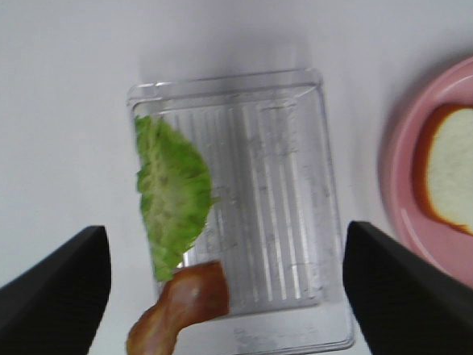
Query: Direction in the image for moving the bread slice to the plate seen at (454, 251)? Answer up or down.
Result: down
Query: Hey, are your fingertips off to the left of the plate seen at (454, 251)? True or false?
Result: true
Query: Does the hand show up to the right of the bread slice in the frame? True or false?
Result: false
